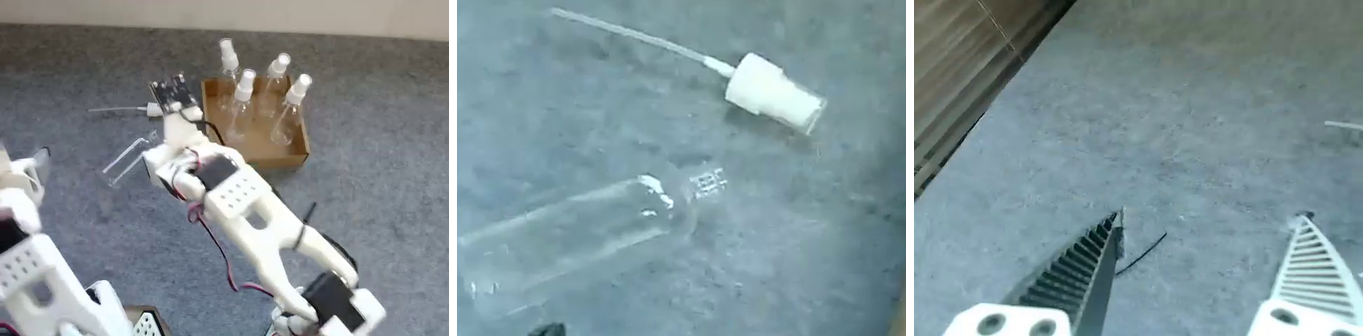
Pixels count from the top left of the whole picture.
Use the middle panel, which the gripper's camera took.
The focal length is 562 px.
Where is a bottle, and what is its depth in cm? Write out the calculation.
Position in the image: (571, 237)
Opposite edges: (463, 283), (723, 188)
Apparent span = sqrt((723 - 463)^2 + (283 - 188)^2) = 277 px
Actual span: about 12.4 cm
Depth = focal length * actual span / apparent span = 562 * 12.4 / 277 = 25.2 cm
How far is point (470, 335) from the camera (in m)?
0.25
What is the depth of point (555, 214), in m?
0.26
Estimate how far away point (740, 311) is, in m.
0.23
